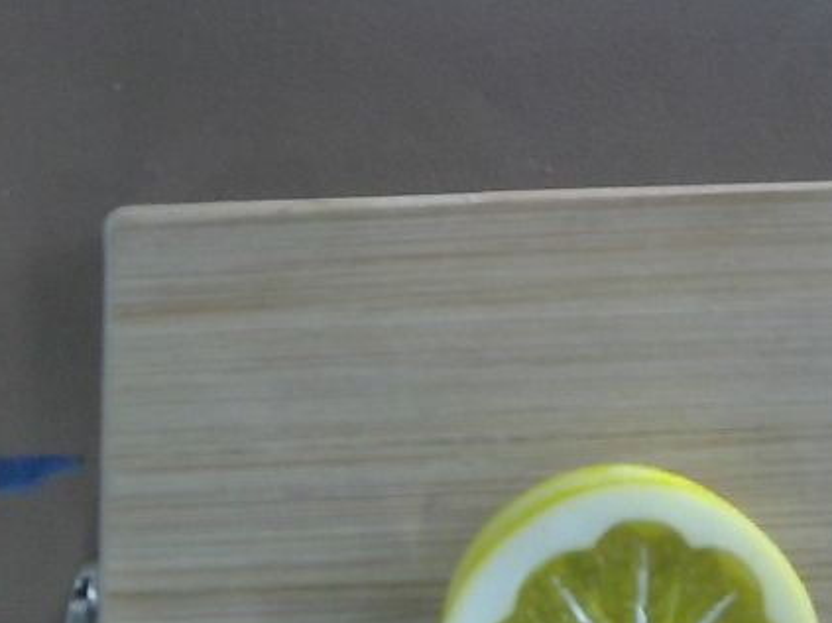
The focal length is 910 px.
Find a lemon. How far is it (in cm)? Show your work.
Position in the image: (616, 570)
Edges: (457, 568), (791, 568)
Span in the image = 791 - 457 = 334 px
Actual span ≈ 4.8 cm
Depth = focal length · actual span / span in the image = 910 · 4.8 / 334 = 13.1 cm
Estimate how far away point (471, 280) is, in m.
0.159
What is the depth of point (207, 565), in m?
0.155
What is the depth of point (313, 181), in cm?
17.8
